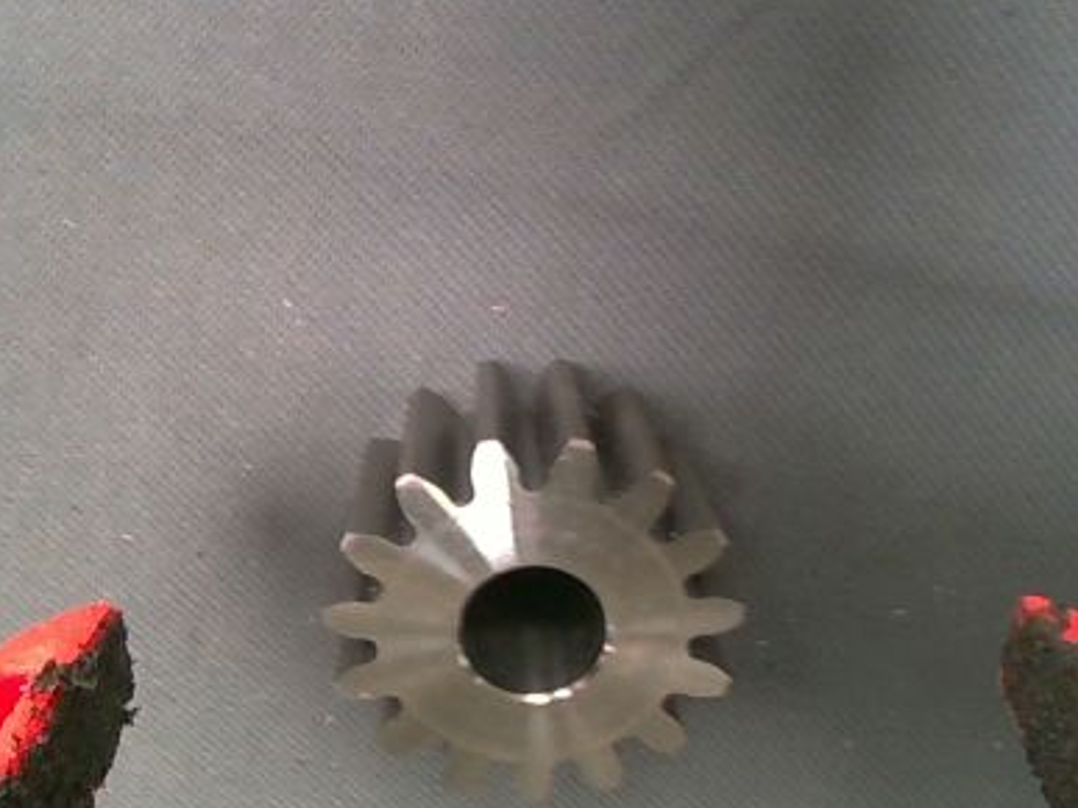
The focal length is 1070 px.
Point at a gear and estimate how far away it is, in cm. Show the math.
Pixel: (530, 547)
Endpoints: (345, 532), (725, 631)
Size in the image = sqrt((725 - 345)^2 + (631 - 532)^2) = 393 px
Physical size ≈ 4.1 cm
Distance from the camera = focal length * physical size / size in the image = 1070 * 4.1 / 393 = 11.2 cm
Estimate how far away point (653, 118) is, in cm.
12.0
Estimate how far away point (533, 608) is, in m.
0.122
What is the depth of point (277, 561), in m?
0.134
